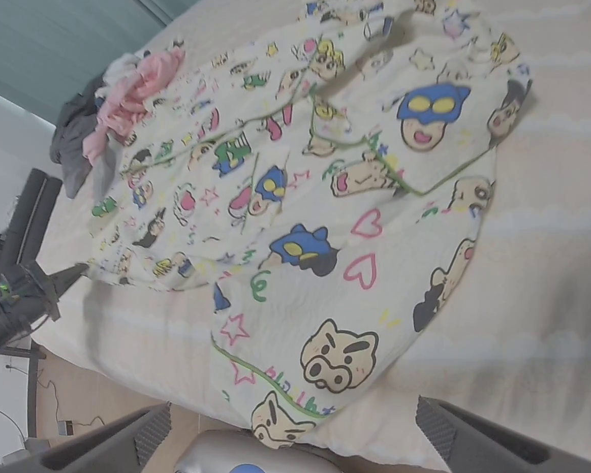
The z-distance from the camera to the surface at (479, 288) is 0.135 m.
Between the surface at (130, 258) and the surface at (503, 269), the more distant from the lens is the surface at (130, 258).
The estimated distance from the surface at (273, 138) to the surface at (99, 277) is 0.347 m.
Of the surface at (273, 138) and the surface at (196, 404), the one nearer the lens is the surface at (196, 404).
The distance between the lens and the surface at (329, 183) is 0.196 m.
